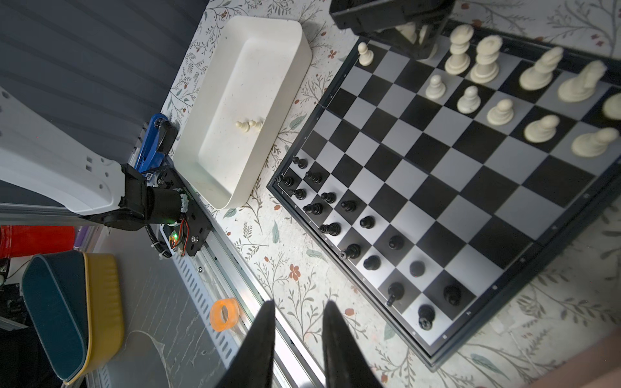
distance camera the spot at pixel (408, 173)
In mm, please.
210 mm.
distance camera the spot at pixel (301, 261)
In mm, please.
281 mm.
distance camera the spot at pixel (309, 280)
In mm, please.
273 mm.
